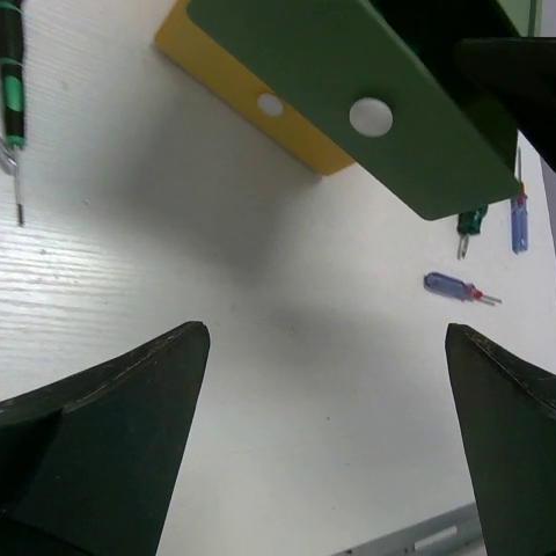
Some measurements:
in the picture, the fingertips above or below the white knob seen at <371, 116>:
below
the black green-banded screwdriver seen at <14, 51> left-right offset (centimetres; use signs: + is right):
-19.6
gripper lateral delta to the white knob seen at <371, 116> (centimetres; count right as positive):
1.9
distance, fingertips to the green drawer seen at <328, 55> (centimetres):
13.2
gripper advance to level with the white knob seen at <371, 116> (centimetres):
12.5
